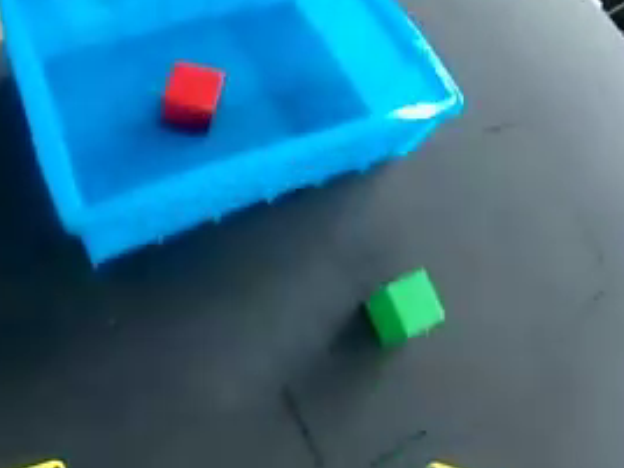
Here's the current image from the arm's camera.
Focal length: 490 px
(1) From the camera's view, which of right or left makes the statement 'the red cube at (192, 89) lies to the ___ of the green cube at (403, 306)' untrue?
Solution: right
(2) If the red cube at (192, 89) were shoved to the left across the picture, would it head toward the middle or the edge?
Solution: the edge
